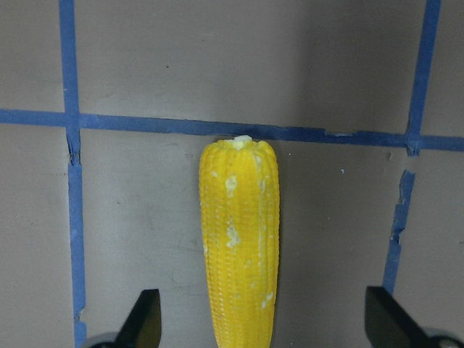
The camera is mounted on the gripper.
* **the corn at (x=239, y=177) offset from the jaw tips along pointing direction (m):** 0.040
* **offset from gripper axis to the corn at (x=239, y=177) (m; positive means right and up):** (-0.009, 0.052)
